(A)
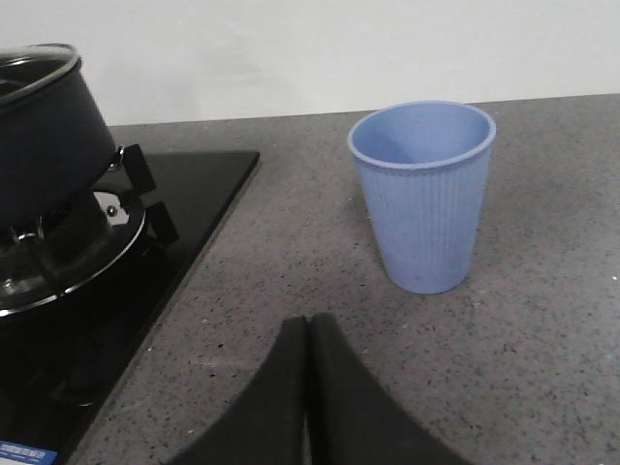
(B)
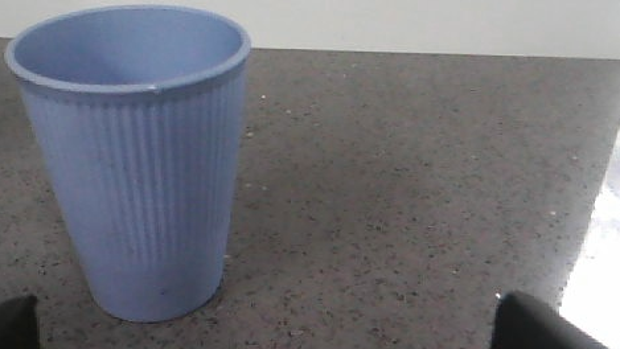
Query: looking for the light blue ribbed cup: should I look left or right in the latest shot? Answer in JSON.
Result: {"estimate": "left"}
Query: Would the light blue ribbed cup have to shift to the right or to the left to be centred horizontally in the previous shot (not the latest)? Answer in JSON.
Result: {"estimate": "left"}
